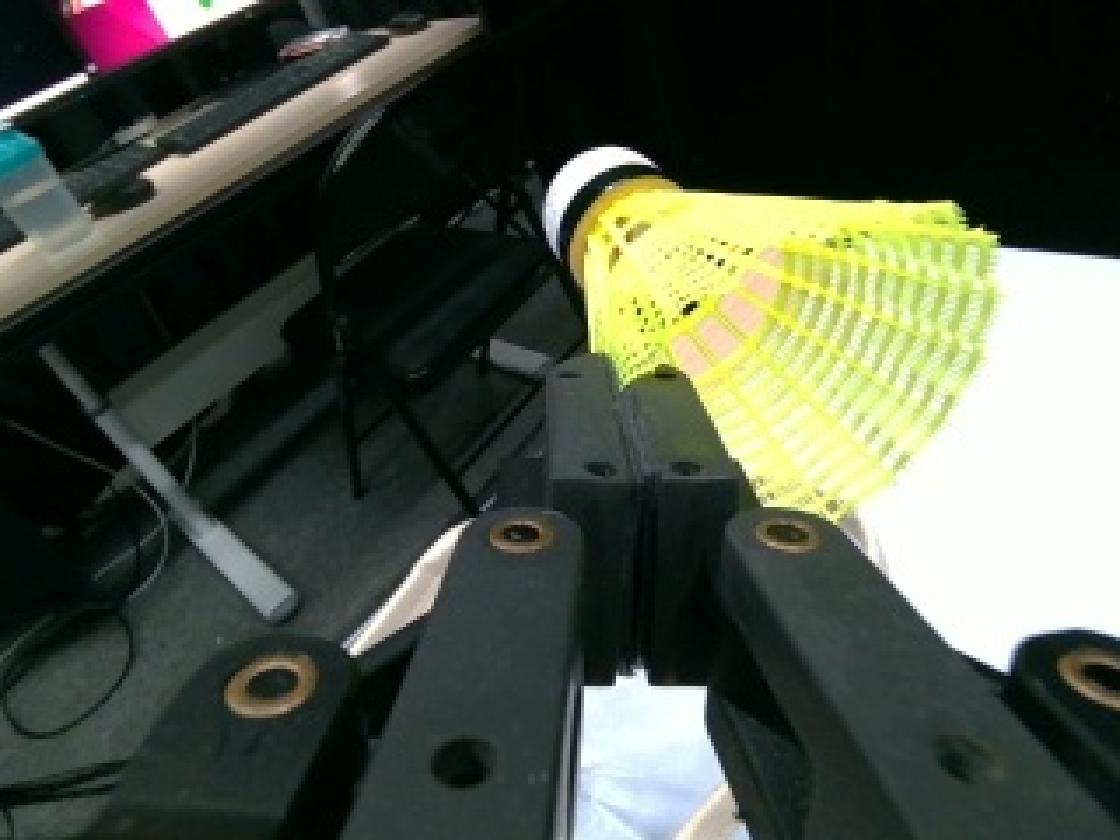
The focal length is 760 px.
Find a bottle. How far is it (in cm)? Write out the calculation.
Location: (33, 183)
Edge pixels: (4, 209), (50, 166)
Apparent size = √((50 - 4)² + (209 - 166)²) = 63 px
Actual size ≈ 8.2 cm
Depth = focal length · actual size / apparent size = 760 · 8.2 / 63 = 98.9 cm
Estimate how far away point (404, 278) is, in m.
1.388
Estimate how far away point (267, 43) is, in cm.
161.0
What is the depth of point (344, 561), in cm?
151.7
